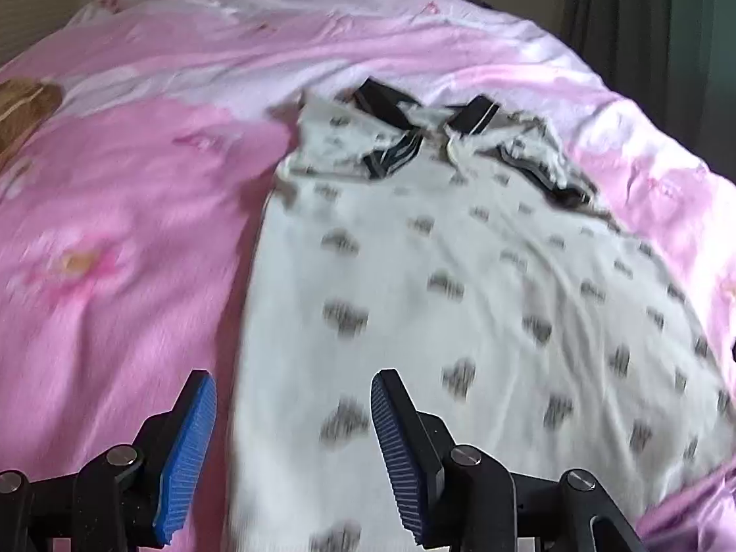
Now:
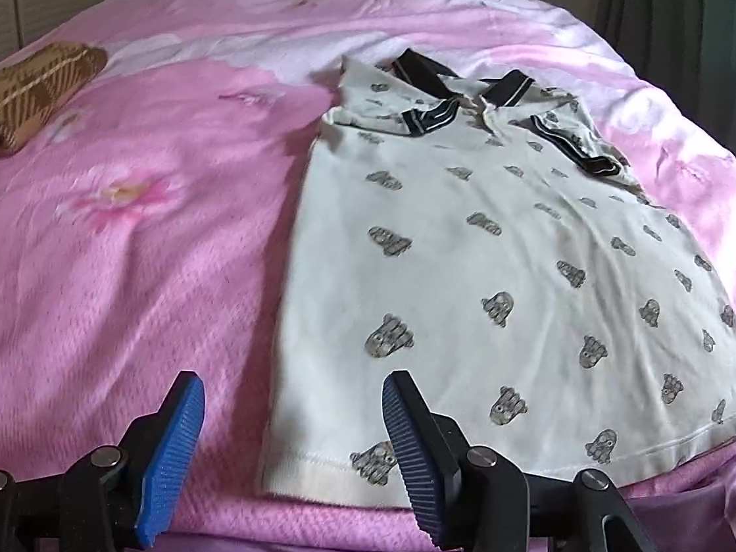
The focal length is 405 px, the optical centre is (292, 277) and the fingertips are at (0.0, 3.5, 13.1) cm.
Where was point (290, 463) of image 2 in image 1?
out of view
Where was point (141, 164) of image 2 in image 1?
[93, 228]
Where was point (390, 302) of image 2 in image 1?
[345, 385]
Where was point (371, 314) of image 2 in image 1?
[326, 400]
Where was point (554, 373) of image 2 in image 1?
[518, 438]
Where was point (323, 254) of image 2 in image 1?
[275, 337]
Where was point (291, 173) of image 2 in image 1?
[244, 237]
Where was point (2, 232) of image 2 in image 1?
out of view
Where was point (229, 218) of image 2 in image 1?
[180, 295]
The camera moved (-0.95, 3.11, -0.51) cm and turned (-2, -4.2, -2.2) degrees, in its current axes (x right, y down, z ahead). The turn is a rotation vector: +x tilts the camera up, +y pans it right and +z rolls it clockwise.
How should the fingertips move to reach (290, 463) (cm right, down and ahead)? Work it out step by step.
Match in image 1: out of view, so can't triangulate
Depth by eye ≈ 13.1 cm
Right of the camera ≈ -0.1 cm
Down from the camera ≈ 6.5 cm
From the fingertips = (right, down, depth) − fingertips = (-0.1, 6.5, 13.1) − (0.0, 3.5, 13.1) = (-0.1, 3.0, 0.0) cm
Between the fingers? no
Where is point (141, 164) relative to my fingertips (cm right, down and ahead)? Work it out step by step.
Match in image 1: (93, 228)
Lens distortion: too large to triangulate
Depth by eye ≈ 25.2 cm
Right of the camera ≈ -10.2 cm
Down from the camera ≈ -7.6 cm
From the fingertips = (right, down, depth) − fingertips = (-10.2, -7.6, 25.2) − (0.0, 3.5, 13.1) = (-10.2, -11.1, 12.1) cm
Between the fingers? no
